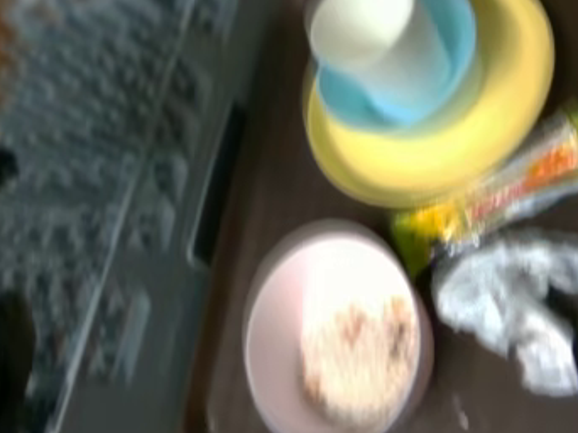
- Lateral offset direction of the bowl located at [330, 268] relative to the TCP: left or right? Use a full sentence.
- Compared with the jaws, the bowl located at [330, 268] is off to the right.
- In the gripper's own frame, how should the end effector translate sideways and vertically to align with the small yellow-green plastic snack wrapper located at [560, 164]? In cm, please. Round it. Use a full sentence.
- The sideways and vertical offset from the gripper's axis to the small yellow-green plastic snack wrapper located at [560, 164] is 15 cm right and 7 cm down.
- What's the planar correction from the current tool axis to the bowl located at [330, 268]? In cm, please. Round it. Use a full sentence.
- To line the gripper up with the bowl located at [330, 268] in its own frame, it should move 2 cm right and 15 cm down.
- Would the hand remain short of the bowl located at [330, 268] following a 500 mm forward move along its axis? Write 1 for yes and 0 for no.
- 0
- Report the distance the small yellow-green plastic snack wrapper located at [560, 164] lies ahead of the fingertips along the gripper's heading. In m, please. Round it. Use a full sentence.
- Ignoring sideways offset, the small yellow-green plastic snack wrapper located at [560, 164] is ahead of the fingertips along the gripper's pointing direction by 0.20 m.
